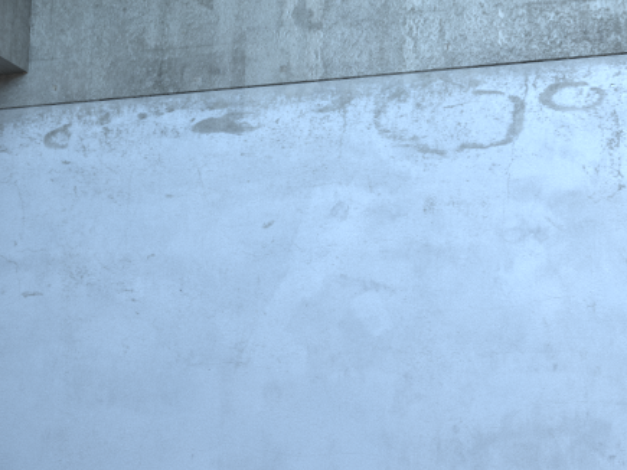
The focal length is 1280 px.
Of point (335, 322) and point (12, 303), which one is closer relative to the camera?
point (335, 322)

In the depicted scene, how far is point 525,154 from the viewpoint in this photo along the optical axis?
3858mm

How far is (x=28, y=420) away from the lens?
418cm

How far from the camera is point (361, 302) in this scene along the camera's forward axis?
3922 millimetres

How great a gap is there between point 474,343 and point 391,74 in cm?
88

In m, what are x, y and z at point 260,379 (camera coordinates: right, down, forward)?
(-0.17, 0.45, 3.97)

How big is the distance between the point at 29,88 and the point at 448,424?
1854 mm

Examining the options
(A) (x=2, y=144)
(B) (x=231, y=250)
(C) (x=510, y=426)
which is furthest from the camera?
(A) (x=2, y=144)

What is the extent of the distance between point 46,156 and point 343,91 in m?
1.06

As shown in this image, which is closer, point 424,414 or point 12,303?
point 424,414

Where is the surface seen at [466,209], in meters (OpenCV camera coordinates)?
(0.45, -0.07, 3.88)

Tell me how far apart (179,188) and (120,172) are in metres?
0.23

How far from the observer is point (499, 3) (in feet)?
13.0

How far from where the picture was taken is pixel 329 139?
4.05 metres

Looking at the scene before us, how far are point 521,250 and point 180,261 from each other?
3.53ft

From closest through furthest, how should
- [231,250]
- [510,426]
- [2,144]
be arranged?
[510,426]
[231,250]
[2,144]

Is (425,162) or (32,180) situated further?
(32,180)

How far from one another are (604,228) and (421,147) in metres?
0.59

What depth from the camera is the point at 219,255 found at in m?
4.08

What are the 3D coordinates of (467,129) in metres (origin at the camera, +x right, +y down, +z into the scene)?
(0.46, -0.32, 3.92)

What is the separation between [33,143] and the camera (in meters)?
4.36

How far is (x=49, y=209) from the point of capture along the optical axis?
14.1 ft

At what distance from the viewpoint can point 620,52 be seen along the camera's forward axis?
383cm
